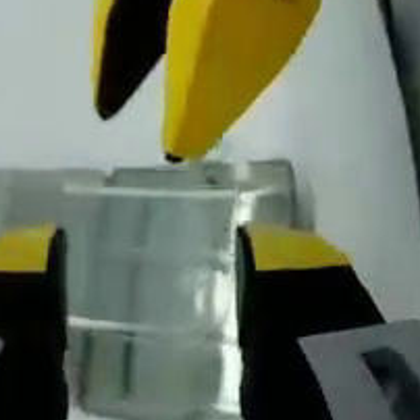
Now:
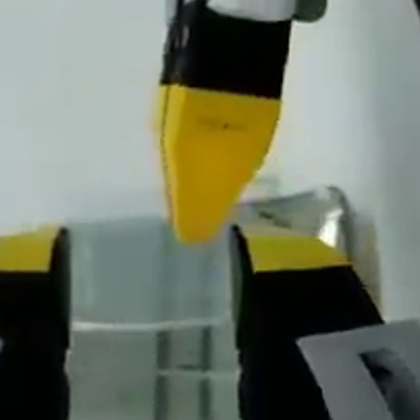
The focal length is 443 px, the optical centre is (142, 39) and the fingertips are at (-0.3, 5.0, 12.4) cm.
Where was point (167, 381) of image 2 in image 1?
[91, 342]
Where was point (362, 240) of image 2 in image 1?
[306, 215]
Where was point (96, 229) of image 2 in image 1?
[30, 180]
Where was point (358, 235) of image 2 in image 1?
[302, 211]
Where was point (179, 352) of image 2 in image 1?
[104, 310]
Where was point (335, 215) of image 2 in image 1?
[284, 184]
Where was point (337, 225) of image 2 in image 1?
[285, 194]
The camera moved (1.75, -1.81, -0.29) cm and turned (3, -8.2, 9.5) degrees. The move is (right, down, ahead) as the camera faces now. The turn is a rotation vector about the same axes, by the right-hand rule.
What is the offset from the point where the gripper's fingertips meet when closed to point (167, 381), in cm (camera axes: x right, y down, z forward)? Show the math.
Same point in image 1: (91, 342)
Lens distortion: too large to triangulate
Depth ≈ 21.0 cm
Right of the camera ≈ 1.5 cm
Down from the camera ≈ 20.9 cm
Offset = (right, down, depth) − fingertips = (1.5, 20.9, 21.0) − (-0.3, 5.0, 12.4) = (1.8, 15.9, 8.6) cm
Between the fingers? no
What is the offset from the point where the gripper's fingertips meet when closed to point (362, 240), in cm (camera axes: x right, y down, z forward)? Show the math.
Same point in image 1: (306, 215)
Lens distortion: too large to triangulate
Depth ≈ 23.3 cm
Right of the camera ≈ 13.9 cm
Down from the camera ≈ 12.7 cm
Offset = (right, down, depth) − fingertips = (13.9, 12.7, 23.3) − (-0.3, 5.0, 12.4) = (14.2, 7.7, 10.9) cm
Between the fingers? no
